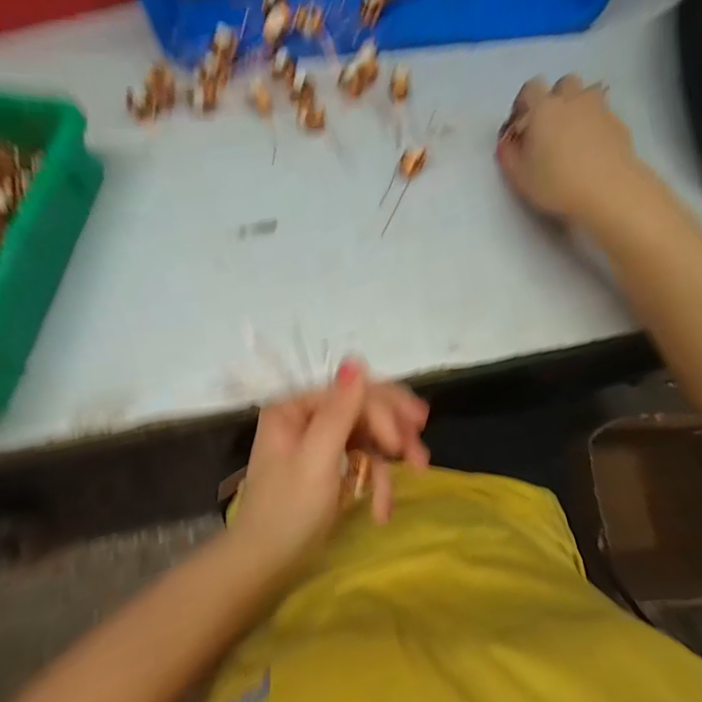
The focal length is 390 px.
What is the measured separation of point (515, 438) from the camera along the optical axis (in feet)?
1.928

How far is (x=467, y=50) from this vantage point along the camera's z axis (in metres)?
0.398

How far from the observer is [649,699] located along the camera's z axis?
0.176 metres

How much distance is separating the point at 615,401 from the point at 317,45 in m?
0.625

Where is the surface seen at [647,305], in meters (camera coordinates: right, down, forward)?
(0.202, -0.031, 0.269)

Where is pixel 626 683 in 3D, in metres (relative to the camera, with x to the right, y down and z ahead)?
(0.128, 0.154, 0.183)

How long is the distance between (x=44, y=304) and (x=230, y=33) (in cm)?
28.1

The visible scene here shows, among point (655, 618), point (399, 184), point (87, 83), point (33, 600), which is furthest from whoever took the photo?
point (33, 600)

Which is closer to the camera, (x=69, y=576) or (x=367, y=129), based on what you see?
(x=367, y=129)

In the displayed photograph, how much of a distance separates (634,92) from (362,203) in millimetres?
285

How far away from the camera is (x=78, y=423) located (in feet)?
0.917

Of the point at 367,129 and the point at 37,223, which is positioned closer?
the point at 37,223

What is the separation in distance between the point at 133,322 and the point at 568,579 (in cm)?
36.3

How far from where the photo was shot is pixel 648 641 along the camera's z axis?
0.205 meters

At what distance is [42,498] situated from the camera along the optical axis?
895mm

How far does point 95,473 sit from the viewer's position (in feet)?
3.081

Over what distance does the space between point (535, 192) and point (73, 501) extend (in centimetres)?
110.4

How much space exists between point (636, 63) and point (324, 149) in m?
0.305

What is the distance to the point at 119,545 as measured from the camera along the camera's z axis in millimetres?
907

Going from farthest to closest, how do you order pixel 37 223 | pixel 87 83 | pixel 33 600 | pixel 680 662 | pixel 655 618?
pixel 33 600 > pixel 655 618 > pixel 87 83 > pixel 37 223 > pixel 680 662

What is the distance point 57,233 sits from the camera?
29.7cm

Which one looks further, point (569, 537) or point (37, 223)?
point (569, 537)

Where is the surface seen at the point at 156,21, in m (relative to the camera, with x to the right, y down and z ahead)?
(-0.167, -0.283, 0.339)
